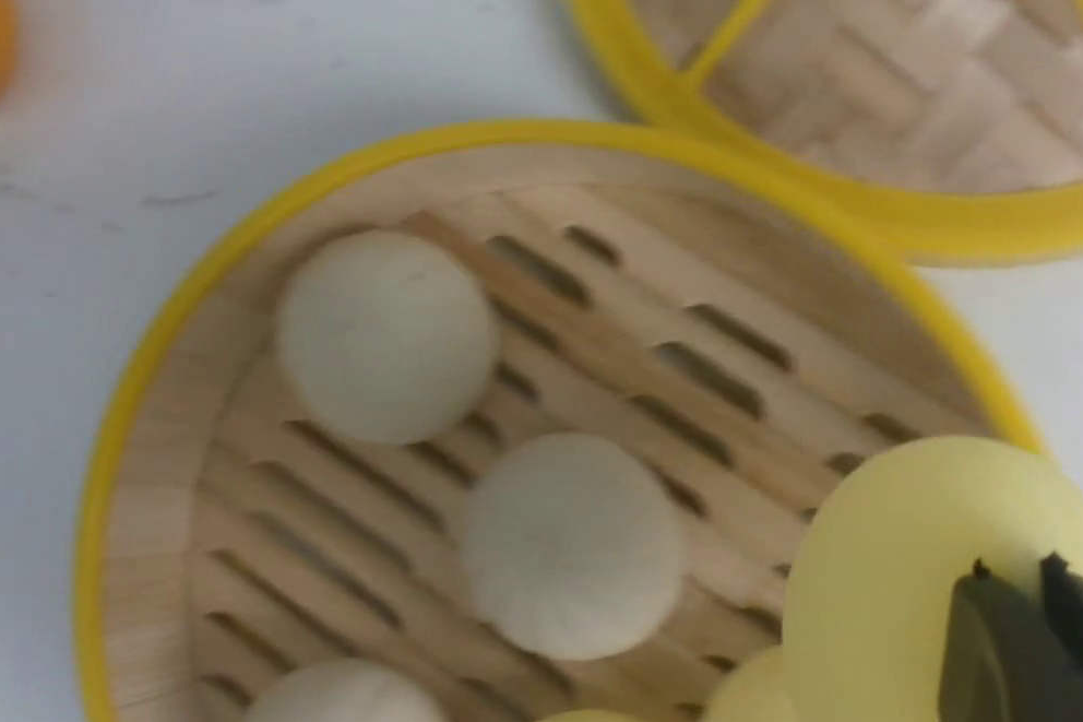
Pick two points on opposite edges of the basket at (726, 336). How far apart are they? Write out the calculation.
True size ≈ 20.8 cm
Opposite edges: (94, 457), (1037, 445)
Size in the image = sqrt((1037 - 94)^2 + (457 - 445)^2) = 943 px
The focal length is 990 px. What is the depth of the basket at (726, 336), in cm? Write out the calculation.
Depth = focal length * true size / size in the image = 990 * 20.8 / 943 = 21.8 cm
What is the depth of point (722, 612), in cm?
23.6
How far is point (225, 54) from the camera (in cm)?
29.0
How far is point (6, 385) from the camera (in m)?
0.304
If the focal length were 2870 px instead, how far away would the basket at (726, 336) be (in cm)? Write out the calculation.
Depth = focal length * true size / size in the image = 2870 * 20.8 / 943 = 63.3 cm
